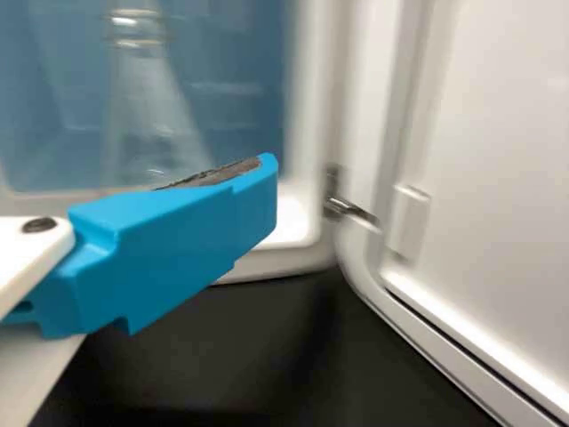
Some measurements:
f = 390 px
i need the depth for point (429, 142)
I need it in cm. Round it. Leave out the unit. -> 16
Compute the norm of the vector from point (505, 124) to point (217, 326). I need it in cm. Round it. Leave out the unit. -> 17
depth of point (34, 210)
I need it in cm. Round it. Leave out the unit. -> 27
Say the depth of point (505, 124). I need it in cm. Round it. Leave out the unit. -> 14
What's the camera depth reading for point (456, 283)? I need it in cm. Round it. Leave out the unit. -> 17
Is point (396, 113) further back in the scene than point (217, 326)? Answer yes or no. -> no
